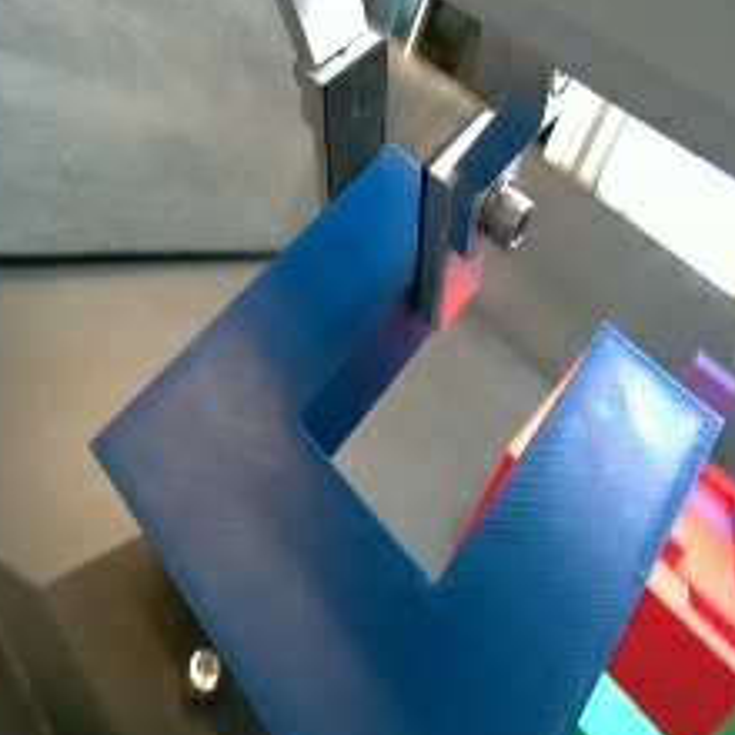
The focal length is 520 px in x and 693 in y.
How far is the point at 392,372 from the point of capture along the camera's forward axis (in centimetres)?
20.4

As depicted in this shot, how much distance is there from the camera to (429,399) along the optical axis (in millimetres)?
385

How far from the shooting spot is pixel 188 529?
149 millimetres

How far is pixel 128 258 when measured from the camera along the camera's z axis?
0.315m

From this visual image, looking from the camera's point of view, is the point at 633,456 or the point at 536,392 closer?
the point at 633,456

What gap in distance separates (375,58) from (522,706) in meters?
0.160

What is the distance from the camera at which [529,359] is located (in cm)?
54.4

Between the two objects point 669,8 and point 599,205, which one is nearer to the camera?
point 669,8

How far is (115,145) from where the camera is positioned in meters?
0.311

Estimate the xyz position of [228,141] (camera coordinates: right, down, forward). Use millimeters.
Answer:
(-105, -129, 393)

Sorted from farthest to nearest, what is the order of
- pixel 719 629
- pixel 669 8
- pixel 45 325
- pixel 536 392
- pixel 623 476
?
1. pixel 536 392
2. pixel 719 629
3. pixel 45 325
4. pixel 623 476
5. pixel 669 8

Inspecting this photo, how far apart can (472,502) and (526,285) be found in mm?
277

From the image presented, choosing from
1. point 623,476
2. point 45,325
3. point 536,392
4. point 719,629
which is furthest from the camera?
point 536,392

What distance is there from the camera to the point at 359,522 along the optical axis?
5.87 inches

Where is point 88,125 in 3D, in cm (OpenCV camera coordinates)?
(-16.2, -10.6, 29.9)

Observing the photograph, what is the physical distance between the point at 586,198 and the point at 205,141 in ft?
1.199

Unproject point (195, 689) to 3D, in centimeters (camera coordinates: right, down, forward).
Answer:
(-5.1, 7.2, 15.6)

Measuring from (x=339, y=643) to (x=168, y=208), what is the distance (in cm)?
27.0

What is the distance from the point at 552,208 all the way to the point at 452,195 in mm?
418

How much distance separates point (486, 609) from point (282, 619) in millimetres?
54

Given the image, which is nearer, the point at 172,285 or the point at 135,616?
the point at 135,616

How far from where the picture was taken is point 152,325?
28.5cm

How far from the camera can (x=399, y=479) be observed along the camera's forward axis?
29.9 centimetres
